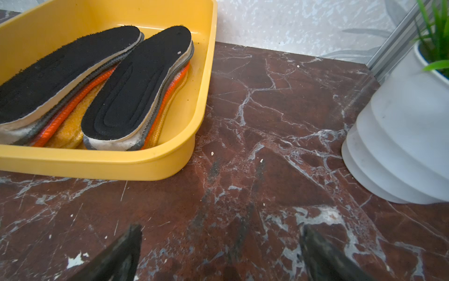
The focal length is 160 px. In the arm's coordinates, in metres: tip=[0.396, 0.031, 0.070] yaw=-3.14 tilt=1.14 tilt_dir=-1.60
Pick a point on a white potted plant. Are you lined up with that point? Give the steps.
White potted plant: at (400, 136)
Going straight down, the gripper lands at: (214, 246)
Gap right in the image ≈ 0.153 m
Gap up in the image ≈ 0.069 m
Image right, in the arm's axes = (cos(yaw), sin(yaw)) = (cos(-3.14), sin(-3.14)) = (-1.000, -0.002)
Image up, in the arm's axes = (-sin(yaw), cos(yaw)) = (0.002, -1.000)
Move = gap right × image right + gap up × image up = 0.153 × (-1.000, -0.002) + 0.069 × (0.002, -1.000) = (-0.153, -0.069) m
New position = tip + move = (0.396, 0.031) + (-0.153, -0.069) = (0.243, -0.038) m
Distance to move = √((-0.153)² + (-0.069)²) = 0.168 m
Lined up (within 0.02 m)? 0.168 ≥ 0.02, so no
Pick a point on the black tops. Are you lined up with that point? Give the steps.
Black tops: at (61, 70)
Going straight down, the gripper lands at: (214, 246)
Gap right in the image ≈ -0.197 m
Gap up in the image ≈ 0.163 m
Image right, in the arm's axes = (cos(yaw), sin(yaw)) = (cos(-3.14), sin(-3.14)) = (-1.000, -0.002)
Image up, in the arm's axes = (-sin(yaw), cos(yaw)) = (0.002, -1.000)
Move = gap right × image right + gap up × image up = -0.197 × (-1.000, -0.002) + 0.163 × (0.002, -1.000) = (0.197, -0.163) m
New position = tip + move = (0.396, 0.031) + (0.197, -0.163) = (0.593, -0.132) m
Distance to move = √(0.197² + (-0.163)²) = 0.256 m
Lined up (within 0.02 m)? 0.256 ≥ 0.02, so no
